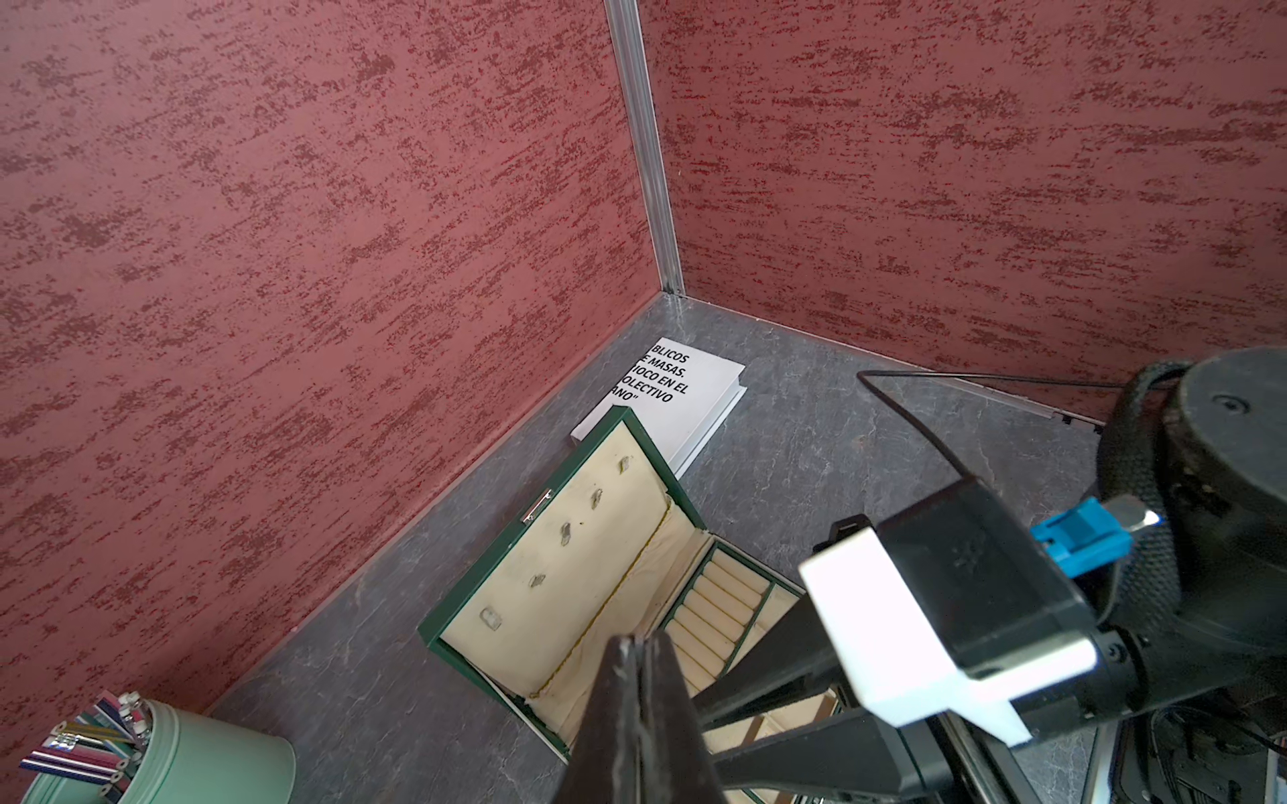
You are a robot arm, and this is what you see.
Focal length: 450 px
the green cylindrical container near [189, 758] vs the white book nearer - The green cylindrical container
